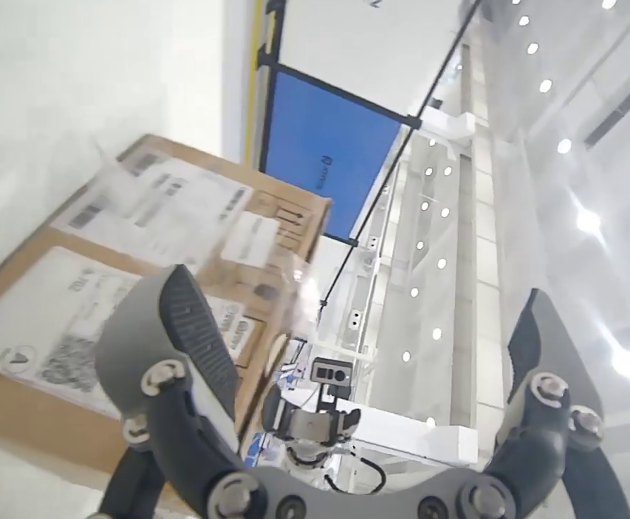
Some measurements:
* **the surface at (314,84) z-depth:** 2511 mm.
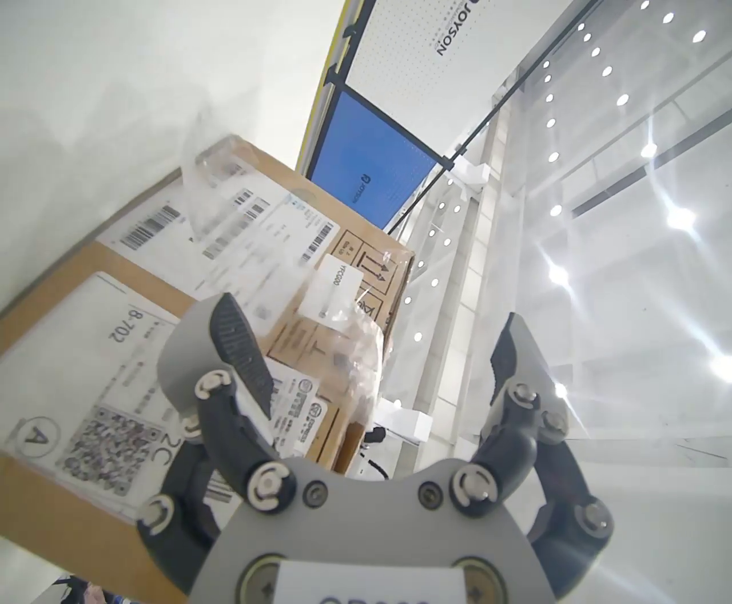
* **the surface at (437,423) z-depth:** 4720 mm.
